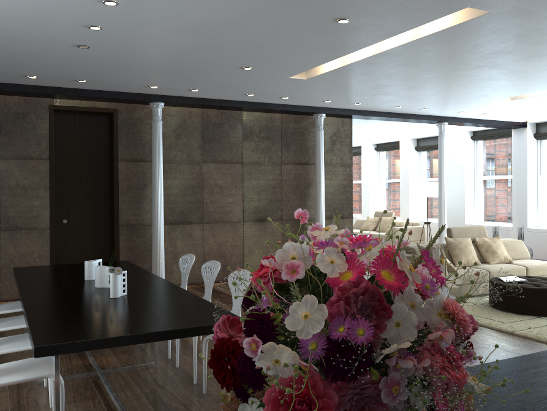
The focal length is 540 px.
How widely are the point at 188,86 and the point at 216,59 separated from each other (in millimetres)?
1620

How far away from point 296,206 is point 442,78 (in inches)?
143

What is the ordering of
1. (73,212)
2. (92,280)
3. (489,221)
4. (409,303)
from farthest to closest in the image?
1. (489,221)
2. (73,212)
3. (92,280)
4. (409,303)

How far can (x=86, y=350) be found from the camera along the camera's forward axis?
2.92 metres

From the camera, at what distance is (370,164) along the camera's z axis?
17.0 meters

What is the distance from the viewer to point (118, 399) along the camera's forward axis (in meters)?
4.04

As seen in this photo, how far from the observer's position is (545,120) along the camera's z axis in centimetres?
1160

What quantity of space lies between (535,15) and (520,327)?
327cm

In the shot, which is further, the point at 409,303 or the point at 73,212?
the point at 73,212

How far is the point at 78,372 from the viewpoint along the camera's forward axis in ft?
15.2

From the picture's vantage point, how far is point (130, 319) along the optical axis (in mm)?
3399

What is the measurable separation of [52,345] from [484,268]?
6.58 meters

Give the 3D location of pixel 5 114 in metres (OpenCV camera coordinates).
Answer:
(-3.77, -1.28, 7.62)

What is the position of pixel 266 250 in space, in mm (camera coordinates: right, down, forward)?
(-118, 789, 9545)

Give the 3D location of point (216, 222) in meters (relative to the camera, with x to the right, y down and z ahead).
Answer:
(-0.95, 0.28, 9.10)

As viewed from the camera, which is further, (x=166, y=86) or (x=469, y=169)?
(x=469, y=169)

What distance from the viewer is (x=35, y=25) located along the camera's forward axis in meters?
4.76

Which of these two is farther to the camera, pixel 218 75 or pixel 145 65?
pixel 218 75

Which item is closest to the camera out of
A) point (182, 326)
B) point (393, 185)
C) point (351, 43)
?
point (182, 326)

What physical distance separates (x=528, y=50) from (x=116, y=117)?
226 inches

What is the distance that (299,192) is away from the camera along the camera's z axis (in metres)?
9.82

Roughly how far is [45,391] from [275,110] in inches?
239

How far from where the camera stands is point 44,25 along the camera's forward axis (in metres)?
4.76
